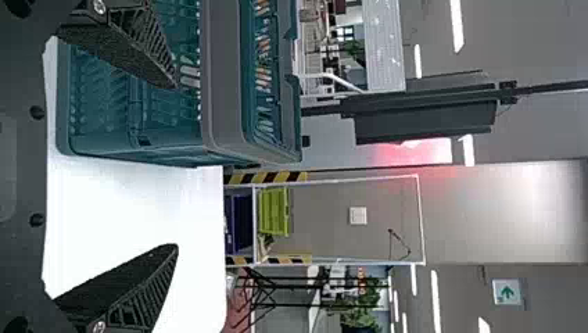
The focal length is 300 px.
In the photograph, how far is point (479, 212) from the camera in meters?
2.111

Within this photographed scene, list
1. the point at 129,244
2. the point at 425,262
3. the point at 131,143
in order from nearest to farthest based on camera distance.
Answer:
the point at 131,143 → the point at 129,244 → the point at 425,262

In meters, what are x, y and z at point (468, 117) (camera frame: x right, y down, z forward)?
(0.870, -0.246, 1.536)

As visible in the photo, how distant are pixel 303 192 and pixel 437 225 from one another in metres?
1.013

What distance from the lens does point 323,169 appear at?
7.815 ft

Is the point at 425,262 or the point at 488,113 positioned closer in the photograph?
the point at 488,113

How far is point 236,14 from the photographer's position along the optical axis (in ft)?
1.064

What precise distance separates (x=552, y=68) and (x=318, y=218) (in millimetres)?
2187

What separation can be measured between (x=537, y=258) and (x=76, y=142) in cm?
259.1

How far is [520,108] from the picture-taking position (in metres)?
2.790

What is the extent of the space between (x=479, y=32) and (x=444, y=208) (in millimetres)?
2658

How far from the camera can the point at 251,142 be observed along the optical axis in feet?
1.078

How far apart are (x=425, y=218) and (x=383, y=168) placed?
0.467 m

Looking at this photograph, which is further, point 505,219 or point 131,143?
point 505,219

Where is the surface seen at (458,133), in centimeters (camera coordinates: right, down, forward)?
(85.3, -16.7, 159.9)

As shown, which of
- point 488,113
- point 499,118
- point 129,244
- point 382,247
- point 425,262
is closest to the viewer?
point 129,244

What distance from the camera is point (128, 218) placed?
0.469m

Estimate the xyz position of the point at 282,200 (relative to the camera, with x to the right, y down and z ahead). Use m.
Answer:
(-0.111, 0.241, 2.065)

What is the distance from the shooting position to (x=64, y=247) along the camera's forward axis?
1.198 feet

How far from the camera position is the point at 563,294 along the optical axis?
228.8 cm

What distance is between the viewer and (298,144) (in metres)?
0.609

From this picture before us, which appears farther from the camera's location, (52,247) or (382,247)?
(382,247)

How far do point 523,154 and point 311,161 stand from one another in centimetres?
201.1
